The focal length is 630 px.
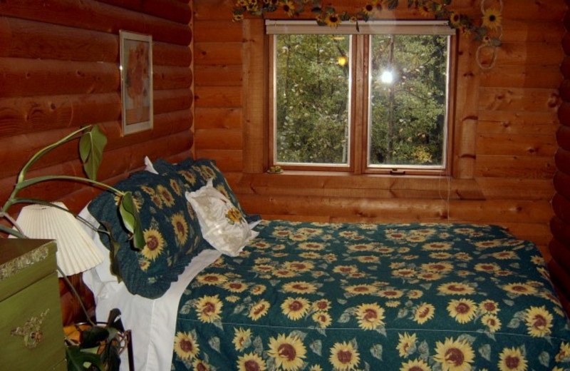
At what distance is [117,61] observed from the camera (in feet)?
10.7

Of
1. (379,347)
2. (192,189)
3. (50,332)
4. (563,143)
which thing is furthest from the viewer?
(563,143)

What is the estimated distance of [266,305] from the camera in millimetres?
2709

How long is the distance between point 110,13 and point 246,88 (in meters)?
1.59

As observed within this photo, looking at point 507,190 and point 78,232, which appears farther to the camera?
point 507,190

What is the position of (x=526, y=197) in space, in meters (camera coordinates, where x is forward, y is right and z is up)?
(4.46, 1.70, -0.09)

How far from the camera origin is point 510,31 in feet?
14.1

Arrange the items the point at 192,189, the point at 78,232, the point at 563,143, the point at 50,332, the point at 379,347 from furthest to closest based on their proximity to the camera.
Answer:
the point at 563,143
the point at 192,189
the point at 379,347
the point at 78,232
the point at 50,332

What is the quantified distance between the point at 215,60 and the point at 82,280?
2197 millimetres

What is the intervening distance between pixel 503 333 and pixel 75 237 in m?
1.71

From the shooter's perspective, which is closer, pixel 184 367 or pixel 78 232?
pixel 78 232

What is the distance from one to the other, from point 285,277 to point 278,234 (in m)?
0.80

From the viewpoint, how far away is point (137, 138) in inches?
140

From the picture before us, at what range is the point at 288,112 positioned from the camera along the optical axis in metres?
4.72

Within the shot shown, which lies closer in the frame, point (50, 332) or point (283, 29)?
point (50, 332)

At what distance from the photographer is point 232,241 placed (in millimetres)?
3373

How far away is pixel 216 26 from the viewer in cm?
452

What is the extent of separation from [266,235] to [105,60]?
1.35 metres

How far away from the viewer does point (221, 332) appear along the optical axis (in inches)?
105

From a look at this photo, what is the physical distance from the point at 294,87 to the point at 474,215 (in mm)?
1589

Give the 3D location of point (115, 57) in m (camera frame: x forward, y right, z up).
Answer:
(3.22, -0.86, 0.65)

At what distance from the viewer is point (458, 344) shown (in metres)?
2.57

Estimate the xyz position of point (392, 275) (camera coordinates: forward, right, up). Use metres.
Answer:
(3.04, 0.52, -0.43)
